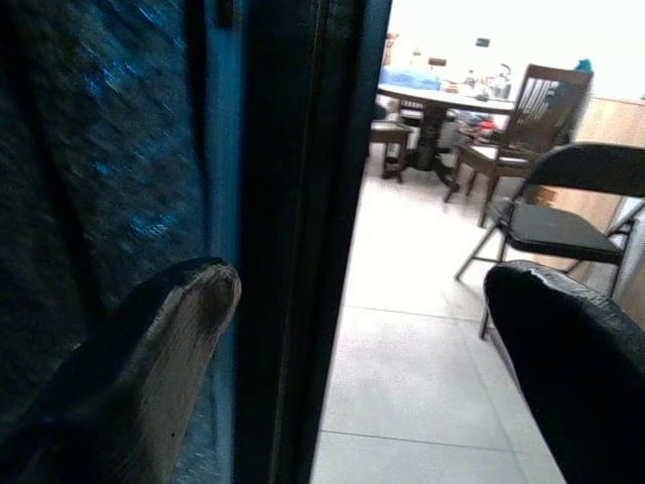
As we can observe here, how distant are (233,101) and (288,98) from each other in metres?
0.022

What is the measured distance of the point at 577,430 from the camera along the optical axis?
0.235 feet

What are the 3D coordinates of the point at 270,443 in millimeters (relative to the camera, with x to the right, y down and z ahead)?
(-34, 134, 266)

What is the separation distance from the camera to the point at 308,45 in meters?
0.154

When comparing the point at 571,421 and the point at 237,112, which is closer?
the point at 571,421

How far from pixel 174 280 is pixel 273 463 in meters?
0.250

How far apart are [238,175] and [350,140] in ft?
0.203

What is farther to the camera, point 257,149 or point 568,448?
point 257,149

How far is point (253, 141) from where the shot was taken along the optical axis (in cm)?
16.7

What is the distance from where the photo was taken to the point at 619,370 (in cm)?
6.3

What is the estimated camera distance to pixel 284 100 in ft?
0.531

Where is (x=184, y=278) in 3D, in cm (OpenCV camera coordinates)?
(-2.6, 0.7, 7.6)

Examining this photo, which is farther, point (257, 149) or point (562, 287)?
point (257, 149)

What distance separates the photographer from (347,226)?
0.231 meters

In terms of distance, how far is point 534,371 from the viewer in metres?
0.084

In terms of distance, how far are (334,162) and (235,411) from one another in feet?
0.544

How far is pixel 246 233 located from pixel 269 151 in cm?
3.9

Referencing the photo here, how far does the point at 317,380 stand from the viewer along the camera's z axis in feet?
0.956

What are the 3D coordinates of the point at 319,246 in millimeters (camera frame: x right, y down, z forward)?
(-2, 4, 226)

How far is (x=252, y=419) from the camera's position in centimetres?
25.6
